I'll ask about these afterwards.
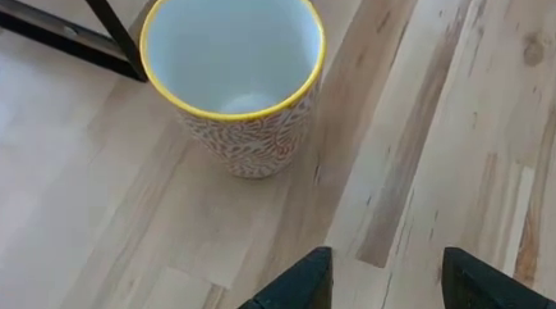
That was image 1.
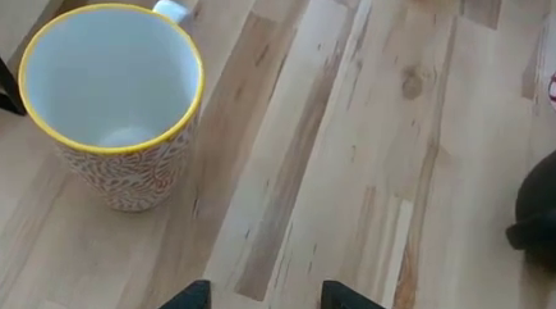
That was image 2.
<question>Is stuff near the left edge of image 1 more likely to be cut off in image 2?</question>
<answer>yes</answer>
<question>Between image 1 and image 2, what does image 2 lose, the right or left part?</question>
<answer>left</answer>
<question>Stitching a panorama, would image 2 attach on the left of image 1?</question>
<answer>no</answer>
